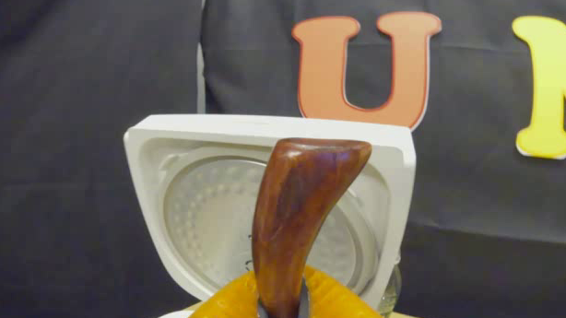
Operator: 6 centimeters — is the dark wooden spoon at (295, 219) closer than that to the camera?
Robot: no
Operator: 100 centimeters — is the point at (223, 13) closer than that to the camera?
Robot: yes
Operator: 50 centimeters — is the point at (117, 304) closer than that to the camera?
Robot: no
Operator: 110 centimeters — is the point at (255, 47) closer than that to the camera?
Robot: yes
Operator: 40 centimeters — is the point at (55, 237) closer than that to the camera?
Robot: no
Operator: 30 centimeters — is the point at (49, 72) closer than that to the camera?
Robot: no
